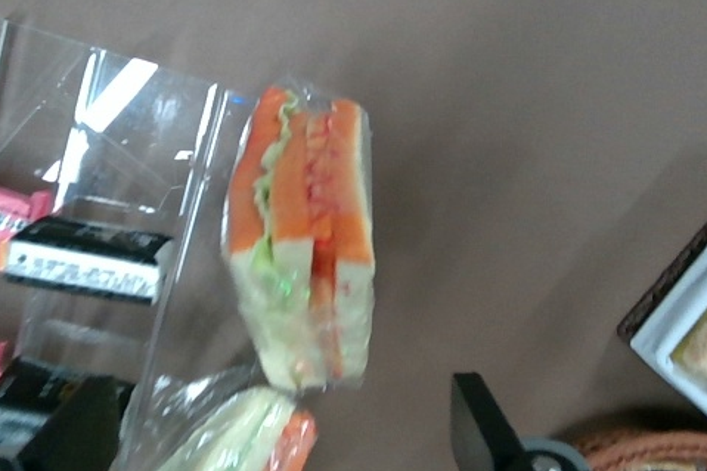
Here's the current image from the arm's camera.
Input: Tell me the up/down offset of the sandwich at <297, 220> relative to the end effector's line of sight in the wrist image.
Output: up 1.5 inches
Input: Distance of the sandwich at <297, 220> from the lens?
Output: about 7.3 inches
